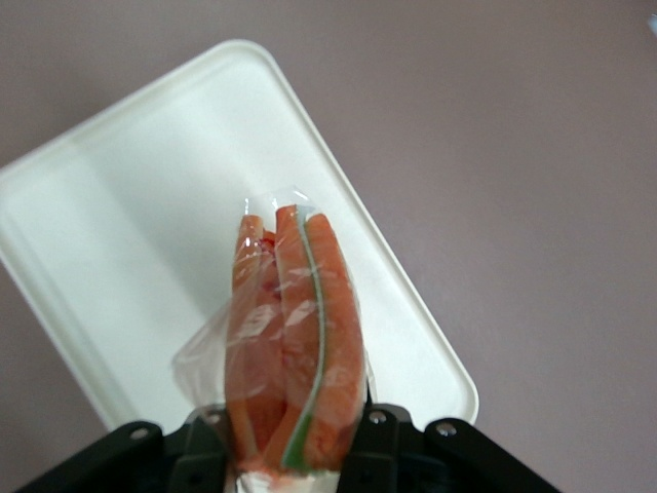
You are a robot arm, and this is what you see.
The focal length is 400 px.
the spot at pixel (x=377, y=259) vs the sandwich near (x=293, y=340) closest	sandwich near (x=293, y=340)
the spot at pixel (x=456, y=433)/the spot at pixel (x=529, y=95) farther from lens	spot at pixel (x=529, y=95)
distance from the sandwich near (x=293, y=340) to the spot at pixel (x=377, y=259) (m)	0.222
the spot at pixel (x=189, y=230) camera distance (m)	0.329
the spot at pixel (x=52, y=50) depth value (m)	0.329
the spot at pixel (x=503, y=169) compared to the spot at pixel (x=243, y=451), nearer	spot at pixel (x=243, y=451)
